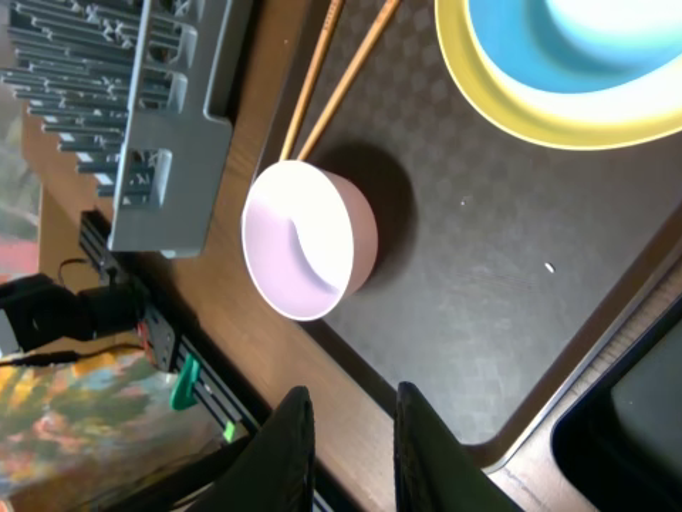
Query: Robot hand: nearer to the plate seen at column 630, row 114 or to the chopstick seen at column 363, row 56?
Result: The plate.
